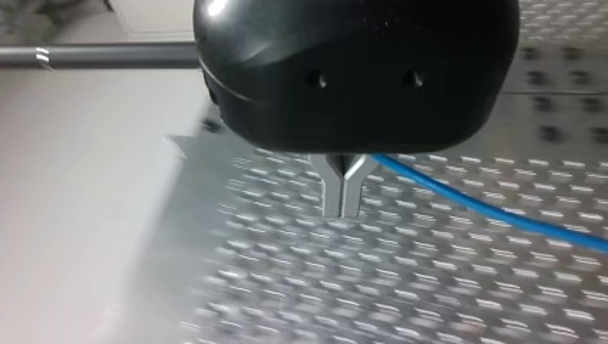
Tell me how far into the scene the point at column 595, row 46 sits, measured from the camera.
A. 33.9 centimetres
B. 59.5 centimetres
A
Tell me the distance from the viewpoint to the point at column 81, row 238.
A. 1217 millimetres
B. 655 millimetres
A
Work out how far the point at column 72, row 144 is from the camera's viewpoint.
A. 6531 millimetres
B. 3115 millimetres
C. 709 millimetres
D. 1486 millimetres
D
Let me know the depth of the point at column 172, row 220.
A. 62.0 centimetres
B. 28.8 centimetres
B
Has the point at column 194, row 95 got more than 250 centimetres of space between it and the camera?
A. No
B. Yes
A
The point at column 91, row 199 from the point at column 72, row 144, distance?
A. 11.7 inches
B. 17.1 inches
A
